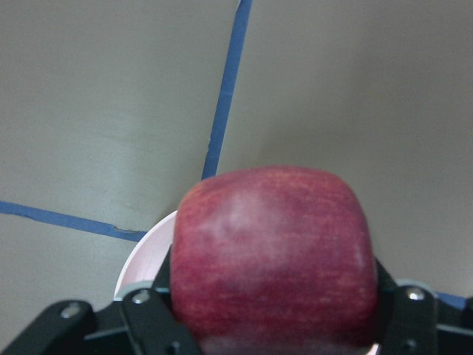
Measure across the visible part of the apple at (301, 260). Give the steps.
Real span ≈ 6.9 cm
Opposite edges: (171, 260), (374, 260)
Span in pixels = 374 - 171 = 203 px
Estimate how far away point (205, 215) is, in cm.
11.6
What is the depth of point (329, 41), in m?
0.249
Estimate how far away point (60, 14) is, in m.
0.243
